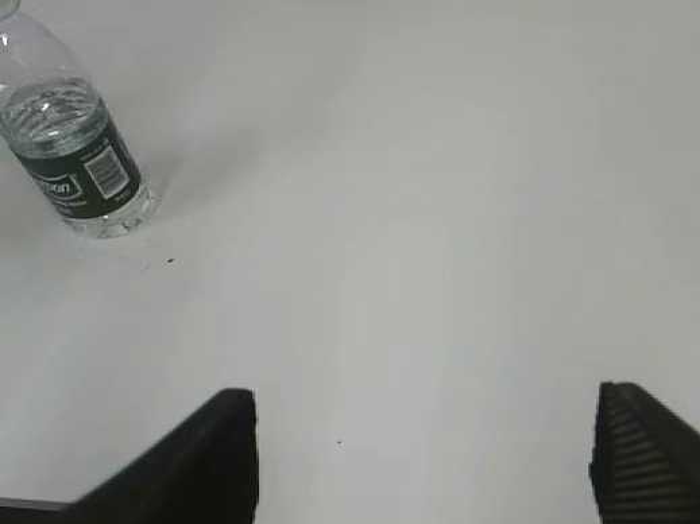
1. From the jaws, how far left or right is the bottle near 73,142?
20.4 cm left, approximately.
